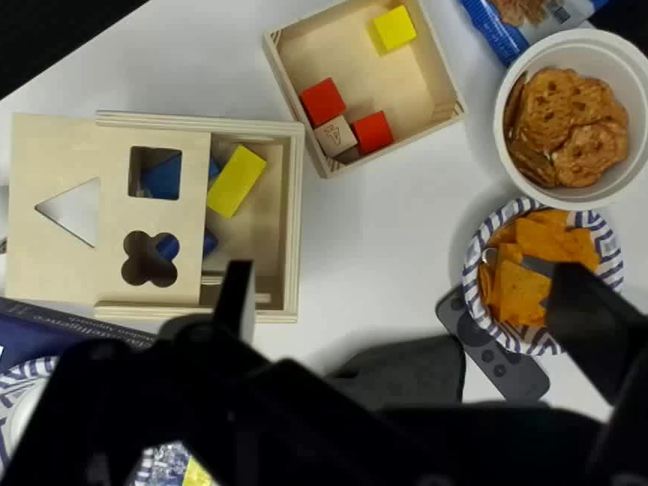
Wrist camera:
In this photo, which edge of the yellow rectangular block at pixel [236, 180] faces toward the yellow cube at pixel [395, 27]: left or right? right
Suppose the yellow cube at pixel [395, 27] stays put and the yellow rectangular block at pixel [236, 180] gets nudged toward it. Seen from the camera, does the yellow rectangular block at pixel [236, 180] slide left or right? right
